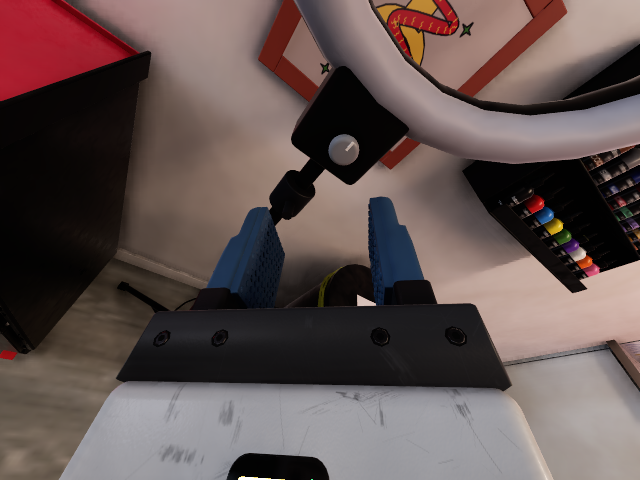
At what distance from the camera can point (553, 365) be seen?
121.9cm

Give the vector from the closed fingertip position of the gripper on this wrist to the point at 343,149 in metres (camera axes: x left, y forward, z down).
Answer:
(-0.018, 0.066, -0.070)

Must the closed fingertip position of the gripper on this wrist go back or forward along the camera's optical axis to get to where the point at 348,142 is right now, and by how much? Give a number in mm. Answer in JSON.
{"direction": "forward", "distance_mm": 61}

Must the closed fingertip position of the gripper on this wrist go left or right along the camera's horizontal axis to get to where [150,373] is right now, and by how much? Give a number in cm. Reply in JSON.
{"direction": "left", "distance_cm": 4.5}

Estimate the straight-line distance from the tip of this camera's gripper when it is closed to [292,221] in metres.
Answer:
0.550

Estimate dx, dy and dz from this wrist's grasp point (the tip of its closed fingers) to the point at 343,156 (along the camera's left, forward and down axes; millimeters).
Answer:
(-19, 70, -65)

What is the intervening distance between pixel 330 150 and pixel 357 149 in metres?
0.022

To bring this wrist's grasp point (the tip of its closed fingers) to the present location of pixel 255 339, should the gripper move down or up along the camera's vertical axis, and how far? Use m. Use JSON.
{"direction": "down", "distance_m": 0.032}

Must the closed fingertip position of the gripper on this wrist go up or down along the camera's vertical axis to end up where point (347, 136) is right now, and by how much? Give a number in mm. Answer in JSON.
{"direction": "up", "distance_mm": 78}

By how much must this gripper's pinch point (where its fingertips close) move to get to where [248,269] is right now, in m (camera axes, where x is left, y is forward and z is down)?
(0.030, -0.037, 0.017)

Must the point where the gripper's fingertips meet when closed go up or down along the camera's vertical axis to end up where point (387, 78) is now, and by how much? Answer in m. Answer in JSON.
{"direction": "up", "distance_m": 0.113}

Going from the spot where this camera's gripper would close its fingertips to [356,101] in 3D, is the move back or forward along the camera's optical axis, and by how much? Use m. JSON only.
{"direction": "forward", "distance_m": 0.057}

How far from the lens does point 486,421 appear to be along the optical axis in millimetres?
45

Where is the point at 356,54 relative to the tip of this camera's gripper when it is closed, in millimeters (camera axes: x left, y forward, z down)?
(-24, 34, -124)

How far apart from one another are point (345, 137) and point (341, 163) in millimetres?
22

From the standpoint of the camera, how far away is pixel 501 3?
1.053 feet

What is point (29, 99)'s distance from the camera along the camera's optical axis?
235mm

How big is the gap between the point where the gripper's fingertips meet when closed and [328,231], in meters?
0.562

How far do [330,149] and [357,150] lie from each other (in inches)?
0.89

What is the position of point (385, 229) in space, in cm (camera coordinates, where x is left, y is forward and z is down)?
(-2.7, 9.6, -0.4)
